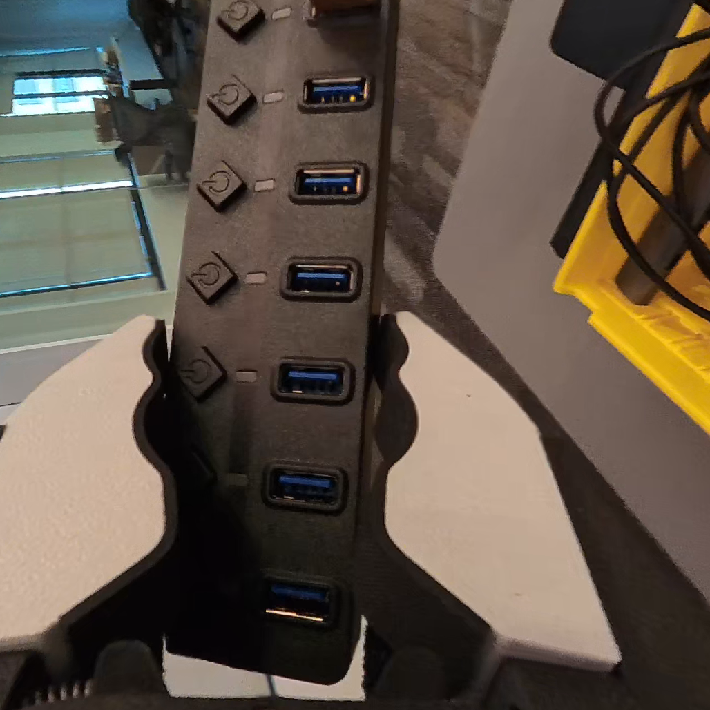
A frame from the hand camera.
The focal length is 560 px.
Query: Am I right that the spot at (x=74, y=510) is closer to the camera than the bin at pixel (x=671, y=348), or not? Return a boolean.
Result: True
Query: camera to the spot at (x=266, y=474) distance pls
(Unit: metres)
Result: 0.12
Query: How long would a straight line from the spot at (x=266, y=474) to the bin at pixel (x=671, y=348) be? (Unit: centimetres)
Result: 32
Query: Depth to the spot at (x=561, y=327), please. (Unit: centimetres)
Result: 55
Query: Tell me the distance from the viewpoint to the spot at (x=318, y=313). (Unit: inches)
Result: 5
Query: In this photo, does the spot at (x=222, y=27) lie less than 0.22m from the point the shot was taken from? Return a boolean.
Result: True
